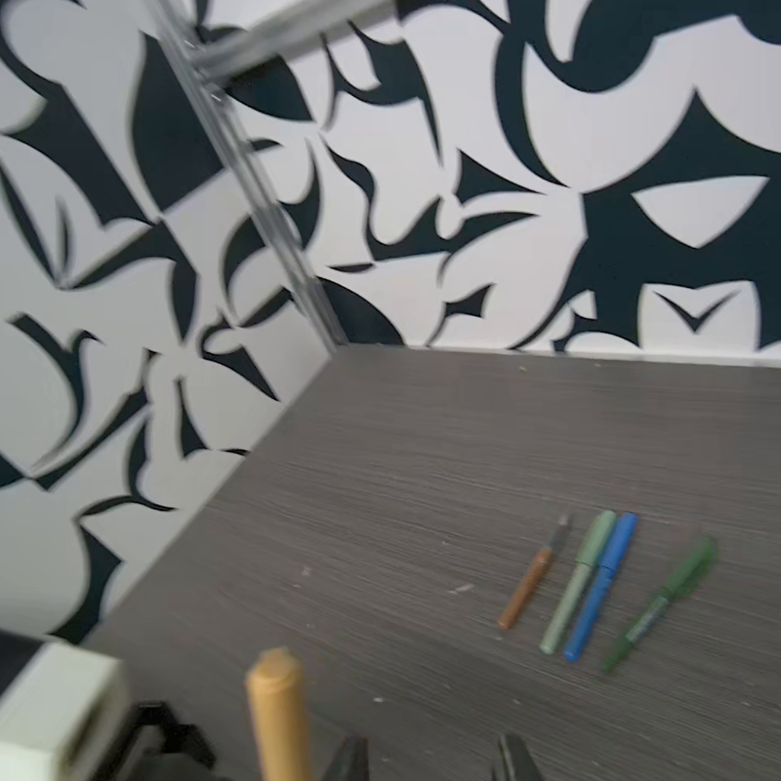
False or true: from the camera, it is false that the orange-brown pen near [542, 560] is right of the dark green pen near [688, 573]? true
After a left-right flip of the picture, where would the orange-brown pen near [542, 560] sit relative to the dark green pen near [688, 573]: right or left? right
